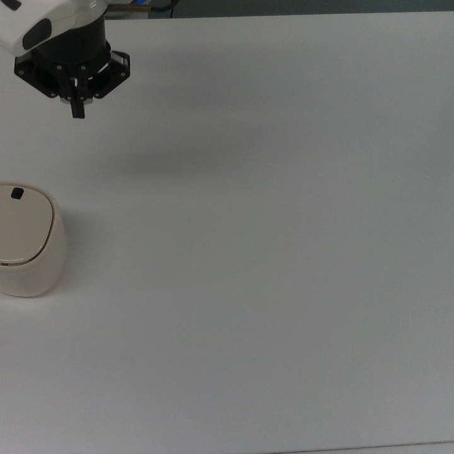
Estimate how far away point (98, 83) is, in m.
0.65
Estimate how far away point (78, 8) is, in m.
0.49
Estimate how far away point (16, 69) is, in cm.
60.6
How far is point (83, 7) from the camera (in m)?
0.50
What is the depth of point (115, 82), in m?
0.63
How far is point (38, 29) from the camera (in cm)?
48.7
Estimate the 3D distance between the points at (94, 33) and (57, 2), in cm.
7.1
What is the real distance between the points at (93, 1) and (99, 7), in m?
0.01
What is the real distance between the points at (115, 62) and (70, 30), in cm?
8.8
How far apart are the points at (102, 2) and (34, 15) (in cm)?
7.0
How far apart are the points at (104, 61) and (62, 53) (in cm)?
6.1
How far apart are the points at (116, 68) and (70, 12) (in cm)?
13.2
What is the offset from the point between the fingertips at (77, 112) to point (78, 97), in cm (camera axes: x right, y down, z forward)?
0.7, -0.8, -4.5
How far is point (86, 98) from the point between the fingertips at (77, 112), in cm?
4.7
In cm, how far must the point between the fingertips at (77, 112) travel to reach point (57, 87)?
5.7
